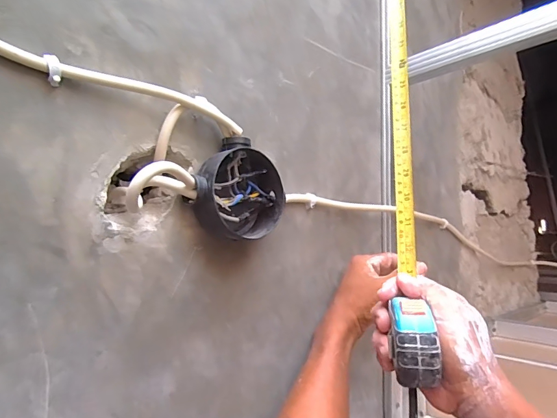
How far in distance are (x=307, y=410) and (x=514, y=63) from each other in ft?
3.58

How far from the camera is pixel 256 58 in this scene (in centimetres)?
41.1

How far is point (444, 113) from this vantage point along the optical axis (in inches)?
28.09

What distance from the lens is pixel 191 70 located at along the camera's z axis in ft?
1.16

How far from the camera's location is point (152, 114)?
32.2 centimetres

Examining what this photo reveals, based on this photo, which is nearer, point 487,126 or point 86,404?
point 86,404

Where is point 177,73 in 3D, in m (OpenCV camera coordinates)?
(-0.091, -0.123, 0.342)

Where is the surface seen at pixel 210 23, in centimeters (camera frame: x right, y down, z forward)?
(-6.7, -18.1, 37.3)

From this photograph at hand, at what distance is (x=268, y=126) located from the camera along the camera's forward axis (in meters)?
0.42

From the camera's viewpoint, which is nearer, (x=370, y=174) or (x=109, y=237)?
(x=109, y=237)

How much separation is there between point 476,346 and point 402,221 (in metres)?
0.13

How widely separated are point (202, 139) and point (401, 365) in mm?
254

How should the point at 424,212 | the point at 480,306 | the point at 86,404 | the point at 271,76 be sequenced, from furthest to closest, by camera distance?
1. the point at 480,306
2. the point at 424,212
3. the point at 271,76
4. the point at 86,404

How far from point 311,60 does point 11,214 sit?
0.36m

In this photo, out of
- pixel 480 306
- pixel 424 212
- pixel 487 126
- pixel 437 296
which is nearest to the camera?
pixel 437 296

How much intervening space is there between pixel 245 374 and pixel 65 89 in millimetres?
303

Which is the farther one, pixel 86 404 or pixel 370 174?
pixel 370 174

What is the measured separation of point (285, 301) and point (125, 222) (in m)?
0.20

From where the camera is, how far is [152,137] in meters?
0.32

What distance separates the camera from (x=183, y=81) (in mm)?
345

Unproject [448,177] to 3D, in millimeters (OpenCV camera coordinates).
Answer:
(303, -57, 712)

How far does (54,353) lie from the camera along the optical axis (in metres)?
0.26

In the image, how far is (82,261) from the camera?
0.28 metres
